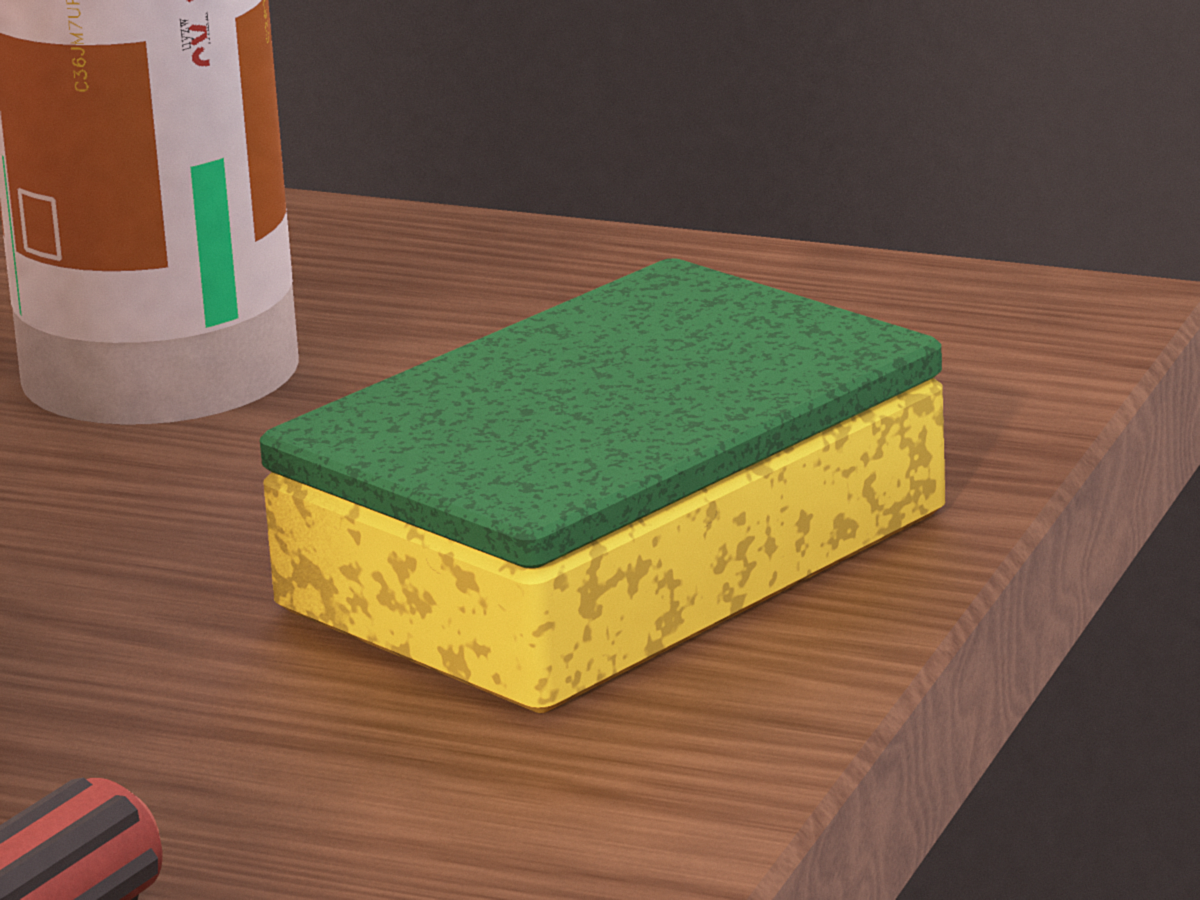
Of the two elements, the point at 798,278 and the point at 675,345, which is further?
the point at 798,278

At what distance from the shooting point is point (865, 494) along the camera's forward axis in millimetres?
692

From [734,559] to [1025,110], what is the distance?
16.55 inches

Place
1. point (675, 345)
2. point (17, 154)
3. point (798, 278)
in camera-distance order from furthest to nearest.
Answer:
point (798, 278)
point (17, 154)
point (675, 345)

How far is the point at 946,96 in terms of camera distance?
1081mm

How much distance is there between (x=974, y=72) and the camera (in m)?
1.075

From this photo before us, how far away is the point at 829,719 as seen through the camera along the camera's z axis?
25.48 inches

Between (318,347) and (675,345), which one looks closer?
(675,345)

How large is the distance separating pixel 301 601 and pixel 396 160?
476 millimetres

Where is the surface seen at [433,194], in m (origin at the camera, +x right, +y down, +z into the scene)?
(-0.043, -0.065, 1.148)

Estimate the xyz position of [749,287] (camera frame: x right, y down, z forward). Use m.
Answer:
(0.024, -0.026, 0.721)

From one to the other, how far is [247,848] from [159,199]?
15.7 centimetres

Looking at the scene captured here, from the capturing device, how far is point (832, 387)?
2.238 feet

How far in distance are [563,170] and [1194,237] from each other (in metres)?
0.164

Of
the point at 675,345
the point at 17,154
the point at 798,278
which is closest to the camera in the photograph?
the point at 675,345

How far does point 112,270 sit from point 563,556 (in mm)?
134

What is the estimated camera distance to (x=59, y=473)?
2.434ft

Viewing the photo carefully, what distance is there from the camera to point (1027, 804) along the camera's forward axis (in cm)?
115.1

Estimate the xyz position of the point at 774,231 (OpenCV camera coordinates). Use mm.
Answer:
(43, -54, 1114)

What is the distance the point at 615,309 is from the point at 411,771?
106 millimetres

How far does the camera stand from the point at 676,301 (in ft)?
2.353

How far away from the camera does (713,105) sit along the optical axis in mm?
1106

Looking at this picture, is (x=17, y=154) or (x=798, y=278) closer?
(x=17, y=154)
